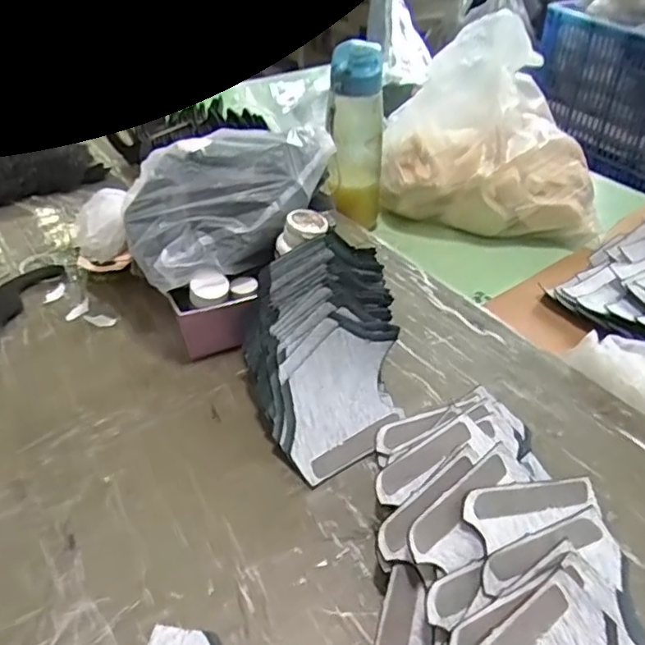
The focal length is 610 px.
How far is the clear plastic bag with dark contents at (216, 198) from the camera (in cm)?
59.4
